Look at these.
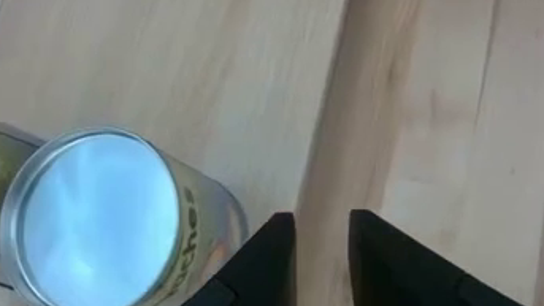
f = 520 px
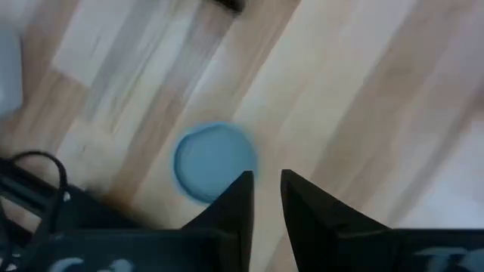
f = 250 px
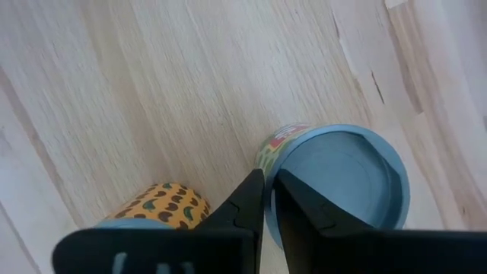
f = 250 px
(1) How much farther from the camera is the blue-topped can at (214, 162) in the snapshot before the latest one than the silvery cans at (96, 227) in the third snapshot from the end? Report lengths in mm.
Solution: 58 millimeters
